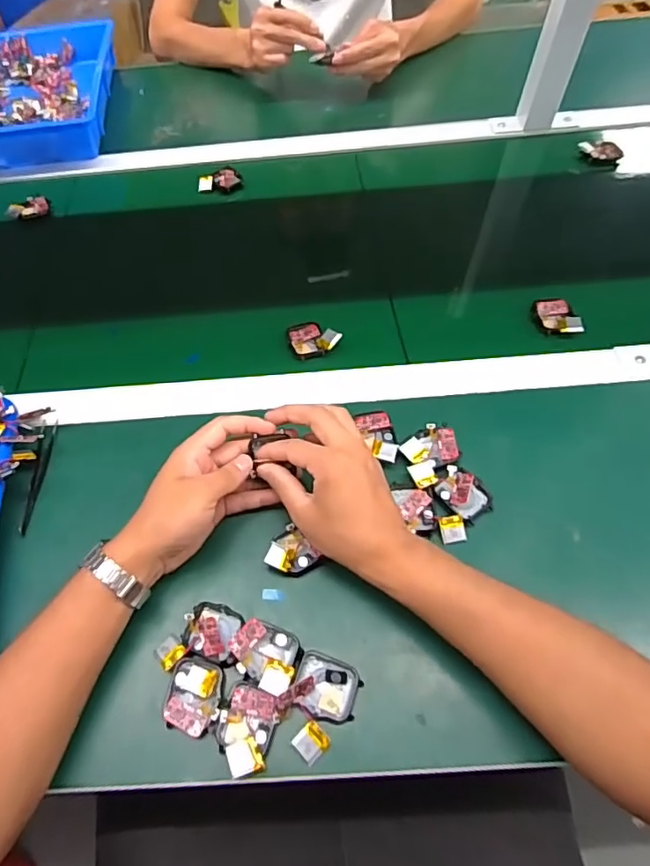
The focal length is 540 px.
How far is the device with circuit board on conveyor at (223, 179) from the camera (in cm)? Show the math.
Opposite edges: (197, 182), (243, 182)
Actual span across the line of sight ≈ 6.4 cm
Span in the image = 243 − 197 = 46 px
Distance from the camera = focal length × actual span ÷ span in the image = 540 × 6.4 ÷ 46 = 75.1 cm
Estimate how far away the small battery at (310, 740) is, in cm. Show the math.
Opposite edges: (323, 729), (299, 754)
Actual span across the line of sight ≈ 2.4 cm
Span in the image = √((323 − 299)² + (754 − 729)²) = 35 px
Distance from the camera = focal length × actual span ÷ span in the image = 540 × 2.4 ÷ 35 = 37.0 cm
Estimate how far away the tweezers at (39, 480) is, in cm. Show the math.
Opposite edges: (50, 426), (22, 536)
Actual span across the line of sight ≈ 10.6 cm
Span in the image = √((50 − 22)² + (536 − 426)²) = 114 px
Distance from the camera = focal length × actual span ÷ span in the image = 540 × 10.6 ÷ 114 = 50.2 cm
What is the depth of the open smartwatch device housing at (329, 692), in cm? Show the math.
Opposite edges: (295, 678), (356, 698)
Actual span across the line of sight ≈ 4.6 cm
Span in the image = √((356 − 295)² + (698 − 678)²) = 64 px
Distance from the camera = focal length × actual span ÷ span in the image = 540 × 4.6 ÷ 64 = 38.8 cm
